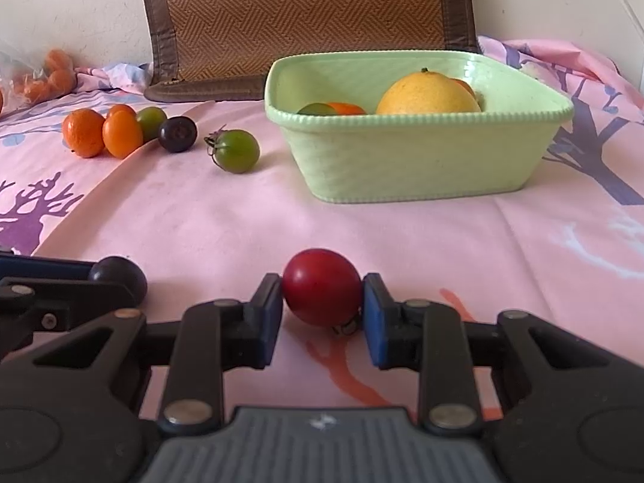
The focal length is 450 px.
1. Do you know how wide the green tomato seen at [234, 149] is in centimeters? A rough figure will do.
3 cm.
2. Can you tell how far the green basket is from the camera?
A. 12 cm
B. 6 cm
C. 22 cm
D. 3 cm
C
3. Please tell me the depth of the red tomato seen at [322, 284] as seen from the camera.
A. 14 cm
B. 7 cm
A
